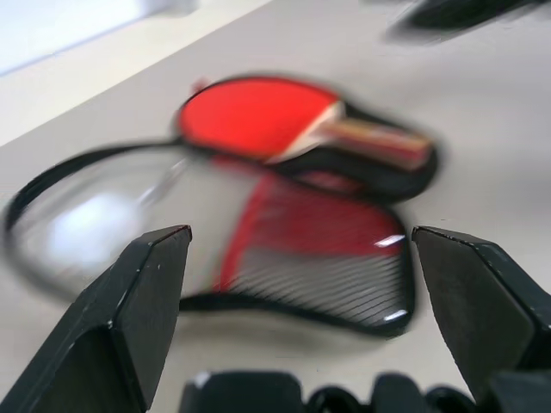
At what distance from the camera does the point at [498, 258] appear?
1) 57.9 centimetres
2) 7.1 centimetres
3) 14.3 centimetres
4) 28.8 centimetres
2
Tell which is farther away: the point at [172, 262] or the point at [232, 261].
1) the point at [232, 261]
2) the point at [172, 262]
1
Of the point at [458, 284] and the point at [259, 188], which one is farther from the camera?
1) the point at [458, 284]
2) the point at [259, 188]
2
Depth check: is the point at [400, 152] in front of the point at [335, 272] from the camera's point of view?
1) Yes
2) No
2
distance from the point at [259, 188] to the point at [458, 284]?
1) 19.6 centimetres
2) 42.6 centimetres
1
